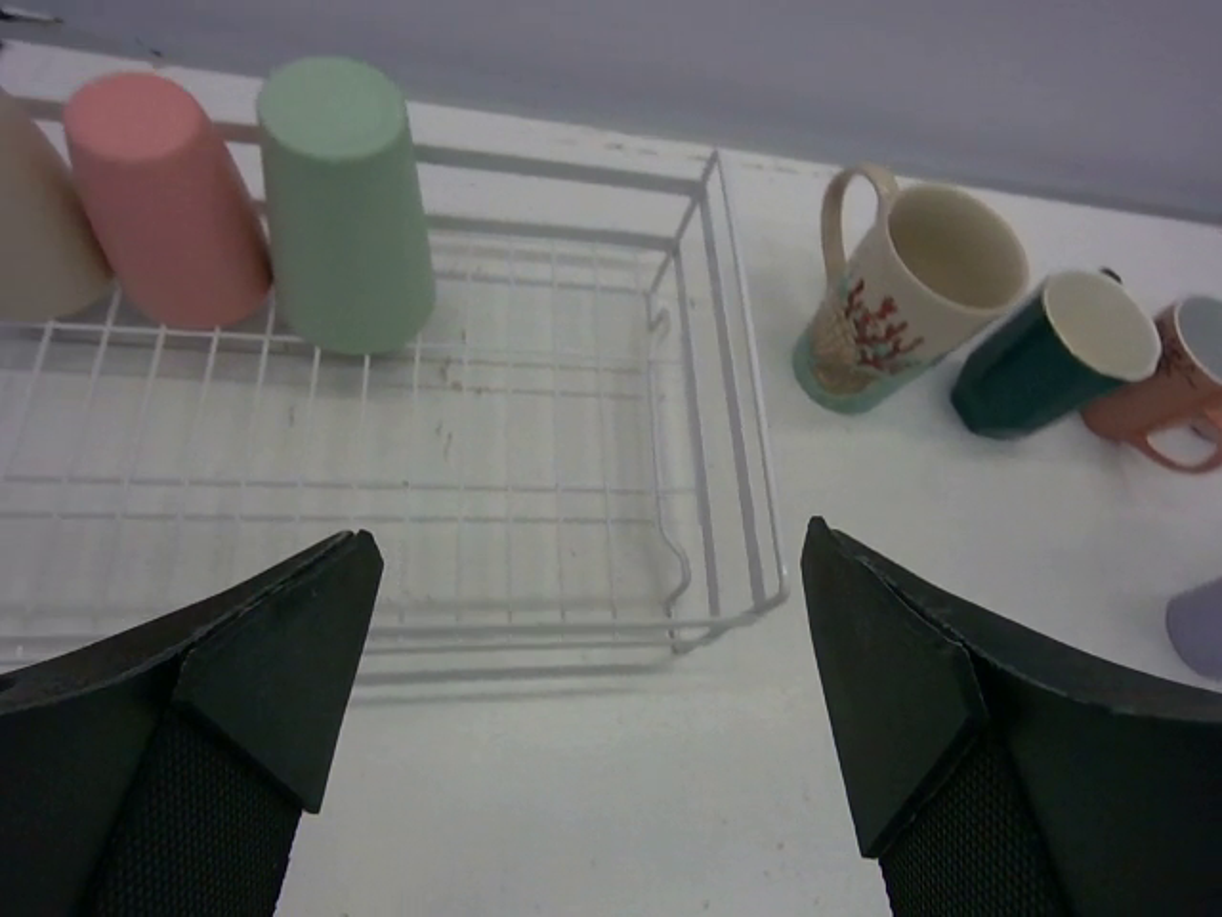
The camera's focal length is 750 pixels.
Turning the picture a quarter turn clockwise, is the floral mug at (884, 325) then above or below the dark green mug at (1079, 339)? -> above
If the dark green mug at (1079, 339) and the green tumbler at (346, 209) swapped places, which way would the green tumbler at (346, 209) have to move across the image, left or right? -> right
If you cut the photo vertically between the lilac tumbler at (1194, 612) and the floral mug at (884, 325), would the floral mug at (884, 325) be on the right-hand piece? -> no
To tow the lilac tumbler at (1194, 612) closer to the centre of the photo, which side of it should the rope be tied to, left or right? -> left
